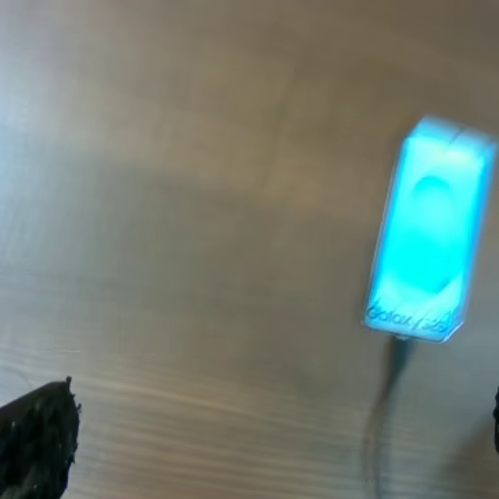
Prompt: What's the horizontal offset of the phone from the tool tip in this view?
Response: right: 9.6 cm

Prompt: how far forward must the claw go to be level with the phone
Response: 22.6 cm

